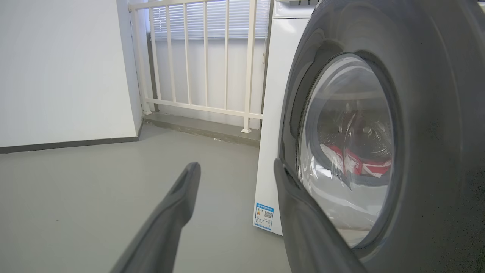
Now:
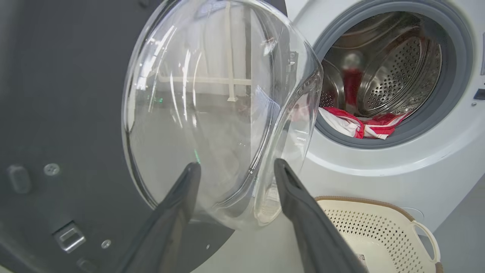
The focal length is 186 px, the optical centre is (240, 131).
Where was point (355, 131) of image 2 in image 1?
[354, 167]
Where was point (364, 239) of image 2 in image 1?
out of view
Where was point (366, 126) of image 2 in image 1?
[364, 165]
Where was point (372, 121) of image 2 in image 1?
[371, 161]
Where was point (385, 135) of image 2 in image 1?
[380, 174]
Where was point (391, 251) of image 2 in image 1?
out of view
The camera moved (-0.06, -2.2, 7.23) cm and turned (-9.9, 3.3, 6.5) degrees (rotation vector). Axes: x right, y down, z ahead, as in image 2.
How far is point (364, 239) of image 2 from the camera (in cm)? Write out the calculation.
In image 1: out of view, so can't triangulate
Depth by eye ~ 51.3 cm
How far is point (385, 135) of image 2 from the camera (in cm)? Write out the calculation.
In image 1: (380, 174)
Lens distortion: too large to triangulate
Depth by eye ~ 42.2 cm
